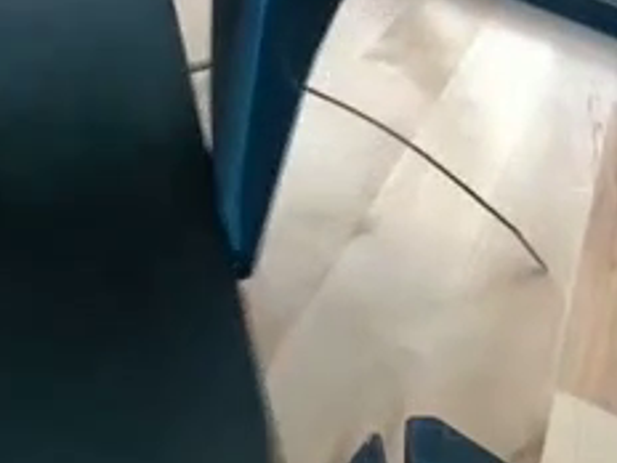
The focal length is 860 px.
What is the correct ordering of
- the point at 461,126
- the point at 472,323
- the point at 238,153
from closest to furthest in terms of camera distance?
the point at 238,153 < the point at 472,323 < the point at 461,126

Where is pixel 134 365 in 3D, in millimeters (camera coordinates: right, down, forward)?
(-28, 22, 140)

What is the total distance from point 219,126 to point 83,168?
28mm

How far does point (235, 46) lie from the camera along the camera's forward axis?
0.173 metres

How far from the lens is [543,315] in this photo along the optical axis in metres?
0.322

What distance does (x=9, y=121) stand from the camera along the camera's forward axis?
172 mm

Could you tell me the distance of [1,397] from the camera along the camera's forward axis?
0.130 metres

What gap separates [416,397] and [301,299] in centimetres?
5.2

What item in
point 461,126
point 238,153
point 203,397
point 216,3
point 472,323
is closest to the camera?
point 203,397

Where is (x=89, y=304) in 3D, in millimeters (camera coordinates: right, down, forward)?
(-37, 13, 146)

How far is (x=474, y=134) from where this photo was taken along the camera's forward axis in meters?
0.424

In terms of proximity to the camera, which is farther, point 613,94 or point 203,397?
point 613,94

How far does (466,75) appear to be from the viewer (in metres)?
0.478

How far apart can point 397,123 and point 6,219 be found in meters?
0.279

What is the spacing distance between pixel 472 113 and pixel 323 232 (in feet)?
0.498

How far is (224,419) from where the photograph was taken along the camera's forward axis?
13.7cm

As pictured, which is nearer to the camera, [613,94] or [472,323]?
[472,323]

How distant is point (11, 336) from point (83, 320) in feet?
0.039

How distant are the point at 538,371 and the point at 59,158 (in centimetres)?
19.1

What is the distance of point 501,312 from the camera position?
1.040 feet

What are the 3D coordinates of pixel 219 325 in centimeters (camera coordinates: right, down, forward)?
(-1.5, 1.7, 15.0)

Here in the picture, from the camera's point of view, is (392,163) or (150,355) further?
(392,163)

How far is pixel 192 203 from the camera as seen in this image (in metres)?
0.169
